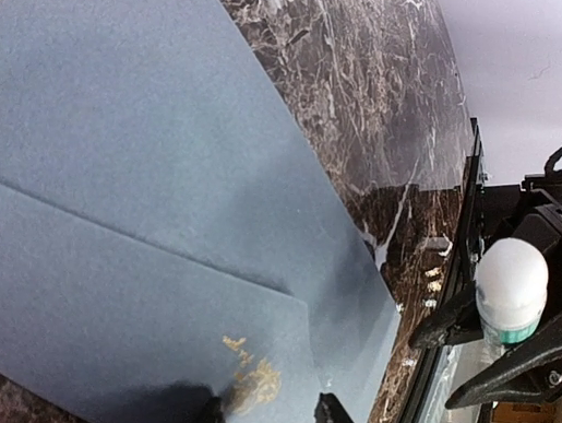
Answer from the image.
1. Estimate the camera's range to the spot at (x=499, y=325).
3.6 inches
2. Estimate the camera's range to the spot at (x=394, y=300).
8.1 inches
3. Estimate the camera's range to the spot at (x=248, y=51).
4.5 inches
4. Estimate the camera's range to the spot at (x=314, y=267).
5.4 inches
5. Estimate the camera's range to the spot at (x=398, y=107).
9.0 inches
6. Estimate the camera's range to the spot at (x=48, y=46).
2.5 inches
